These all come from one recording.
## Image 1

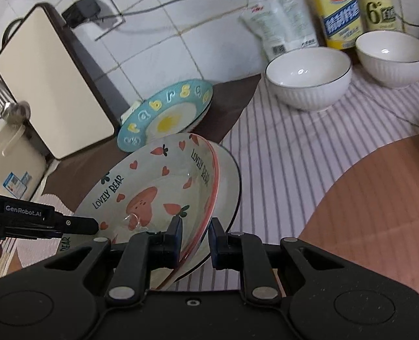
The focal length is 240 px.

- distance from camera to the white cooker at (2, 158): 461 millimetres
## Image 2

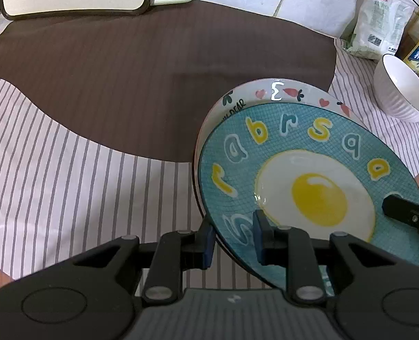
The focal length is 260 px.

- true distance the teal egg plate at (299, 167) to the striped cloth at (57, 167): 222 millimetres
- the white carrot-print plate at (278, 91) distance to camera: 231 millimetres
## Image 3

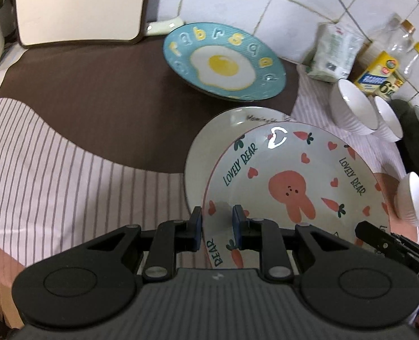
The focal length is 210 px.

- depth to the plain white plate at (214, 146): 226 millimetres
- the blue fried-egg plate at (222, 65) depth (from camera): 316 millimetres
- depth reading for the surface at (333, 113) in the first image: 286 millimetres
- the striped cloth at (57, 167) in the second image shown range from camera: 220 millimetres
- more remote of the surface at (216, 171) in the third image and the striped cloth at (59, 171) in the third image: The striped cloth at (59, 171) in the third image
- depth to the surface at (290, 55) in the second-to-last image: 335 millimetres
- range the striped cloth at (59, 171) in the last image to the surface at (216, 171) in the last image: 182 millimetres
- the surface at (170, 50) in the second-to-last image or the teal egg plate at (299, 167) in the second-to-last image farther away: The surface at (170, 50) in the second-to-last image
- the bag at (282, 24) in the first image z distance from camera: 343 millimetres
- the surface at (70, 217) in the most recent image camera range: 187 millimetres
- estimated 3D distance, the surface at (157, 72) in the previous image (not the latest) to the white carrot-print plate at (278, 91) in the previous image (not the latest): 140 millimetres
